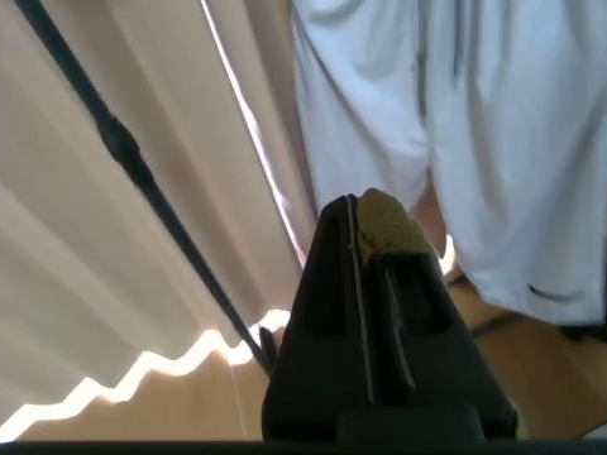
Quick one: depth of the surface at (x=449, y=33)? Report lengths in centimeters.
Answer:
51.4 centimeters
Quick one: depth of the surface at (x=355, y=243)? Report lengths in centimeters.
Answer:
10.5 centimeters
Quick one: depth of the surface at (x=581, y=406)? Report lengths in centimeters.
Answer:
92.7 centimeters
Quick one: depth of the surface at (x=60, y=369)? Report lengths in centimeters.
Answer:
109.3 centimeters
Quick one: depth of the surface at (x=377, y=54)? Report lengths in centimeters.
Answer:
59.7 centimeters
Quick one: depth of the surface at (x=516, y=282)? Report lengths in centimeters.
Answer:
83.2 centimeters
